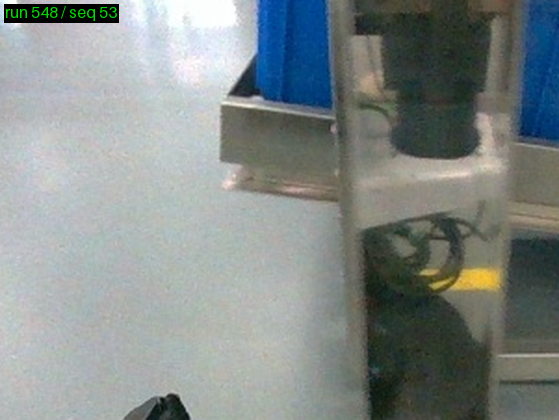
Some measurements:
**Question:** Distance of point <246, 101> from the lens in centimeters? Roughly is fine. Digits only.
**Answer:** 83

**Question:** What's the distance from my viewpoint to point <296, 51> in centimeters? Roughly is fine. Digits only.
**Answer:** 82

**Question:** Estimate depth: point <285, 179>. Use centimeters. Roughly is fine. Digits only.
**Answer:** 86

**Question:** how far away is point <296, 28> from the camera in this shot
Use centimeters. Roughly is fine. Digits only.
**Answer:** 81

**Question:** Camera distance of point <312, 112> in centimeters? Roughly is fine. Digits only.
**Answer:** 82

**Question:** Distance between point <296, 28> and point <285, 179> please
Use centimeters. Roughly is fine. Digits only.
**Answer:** 17

